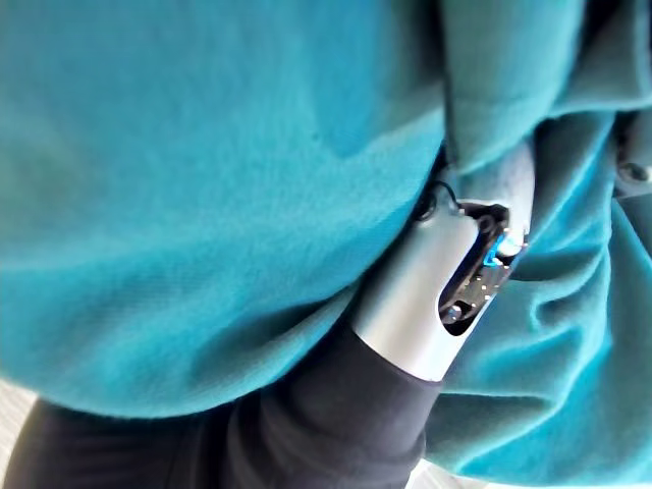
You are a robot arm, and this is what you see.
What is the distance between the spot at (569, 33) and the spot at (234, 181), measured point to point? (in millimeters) 71
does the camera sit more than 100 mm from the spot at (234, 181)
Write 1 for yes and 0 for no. 0
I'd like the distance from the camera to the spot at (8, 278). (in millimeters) 87
